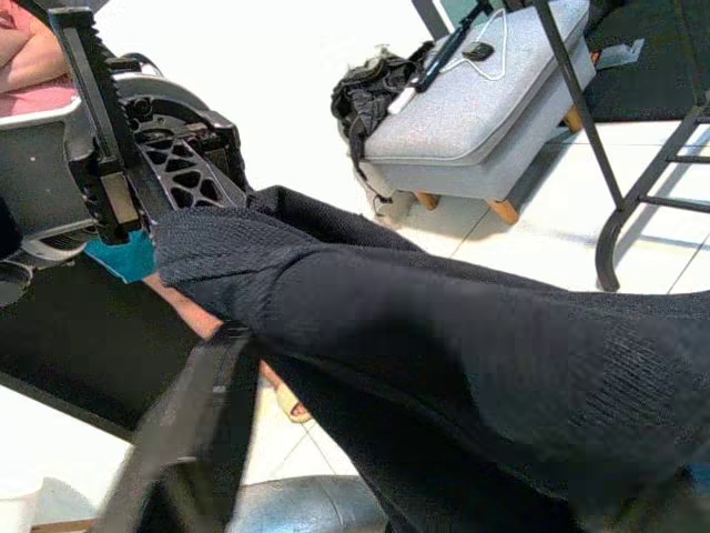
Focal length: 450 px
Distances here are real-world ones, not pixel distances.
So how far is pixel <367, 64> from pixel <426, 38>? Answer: Roughly 320 mm.
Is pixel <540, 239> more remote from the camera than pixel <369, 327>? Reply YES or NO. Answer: YES
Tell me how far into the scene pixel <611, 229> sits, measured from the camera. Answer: I'd say 859 mm.
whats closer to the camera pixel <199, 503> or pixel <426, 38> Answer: Going with pixel <199, 503>.
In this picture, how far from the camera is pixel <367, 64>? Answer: 1210 mm.
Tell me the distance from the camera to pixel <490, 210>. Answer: About 1261 mm.
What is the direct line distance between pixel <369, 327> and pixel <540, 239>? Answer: My estimate is 1103 mm.
